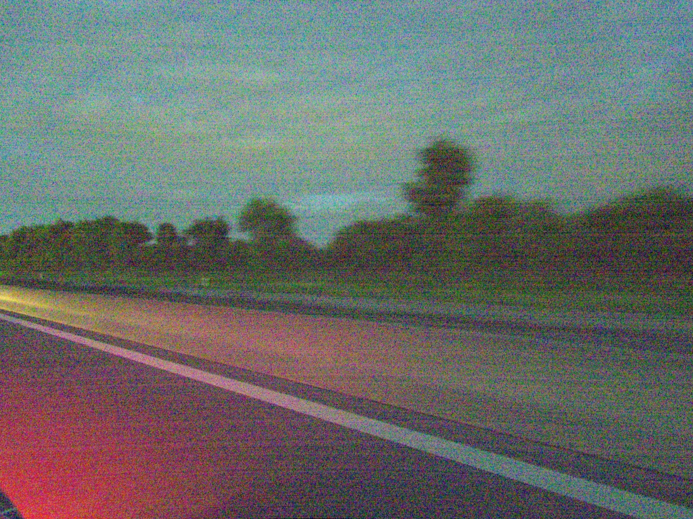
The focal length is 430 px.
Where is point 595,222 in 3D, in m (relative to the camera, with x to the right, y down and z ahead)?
(13.64, -2.01, 24.83)

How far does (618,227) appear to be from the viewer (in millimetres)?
24093

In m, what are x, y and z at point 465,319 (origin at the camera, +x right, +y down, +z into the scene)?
(1.98, 0.98, 7.40)

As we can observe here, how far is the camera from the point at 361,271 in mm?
34847

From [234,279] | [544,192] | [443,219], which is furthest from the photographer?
[234,279]

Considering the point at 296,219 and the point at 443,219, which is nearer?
the point at 443,219

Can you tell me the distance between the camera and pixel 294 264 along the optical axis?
39.4m

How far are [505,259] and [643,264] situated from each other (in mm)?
7109

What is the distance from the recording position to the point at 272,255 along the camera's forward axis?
40841mm

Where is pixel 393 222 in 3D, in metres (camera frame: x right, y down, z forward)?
(3.61, -2.79, 34.17)

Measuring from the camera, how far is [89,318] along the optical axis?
956 centimetres

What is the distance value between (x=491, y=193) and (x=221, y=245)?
29460mm

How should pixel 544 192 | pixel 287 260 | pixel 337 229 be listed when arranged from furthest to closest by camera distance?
pixel 287 260 > pixel 337 229 > pixel 544 192

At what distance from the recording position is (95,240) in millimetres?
66256

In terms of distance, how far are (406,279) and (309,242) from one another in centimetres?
1256

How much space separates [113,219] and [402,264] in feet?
183

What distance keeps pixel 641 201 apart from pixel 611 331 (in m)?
22.4

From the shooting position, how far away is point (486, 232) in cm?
2845

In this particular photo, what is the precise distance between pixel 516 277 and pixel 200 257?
33.8 m

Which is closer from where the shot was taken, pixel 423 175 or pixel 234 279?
pixel 423 175

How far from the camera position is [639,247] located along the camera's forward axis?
77.3ft

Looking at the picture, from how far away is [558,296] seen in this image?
897 inches

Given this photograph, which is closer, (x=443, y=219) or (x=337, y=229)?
(x=443, y=219)
